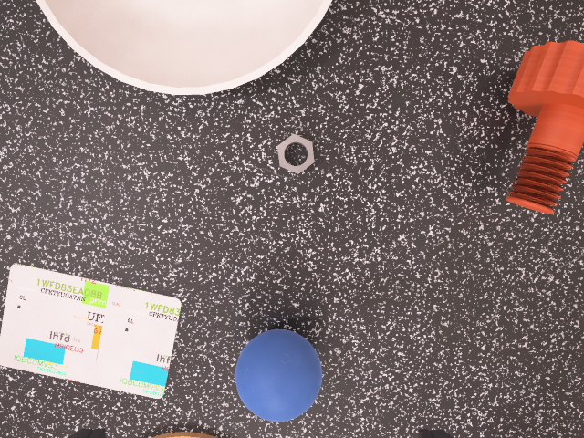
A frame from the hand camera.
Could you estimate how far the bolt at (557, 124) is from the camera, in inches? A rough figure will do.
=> Roughly 7in.
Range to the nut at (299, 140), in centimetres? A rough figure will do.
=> Roughly 20cm.
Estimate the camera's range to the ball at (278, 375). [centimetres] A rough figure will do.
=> Roughly 18cm.
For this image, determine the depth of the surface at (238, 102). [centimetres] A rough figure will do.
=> Roughly 21cm.
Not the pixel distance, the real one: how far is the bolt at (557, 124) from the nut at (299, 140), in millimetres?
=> Roughly 105mm.
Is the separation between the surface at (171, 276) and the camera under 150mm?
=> No.
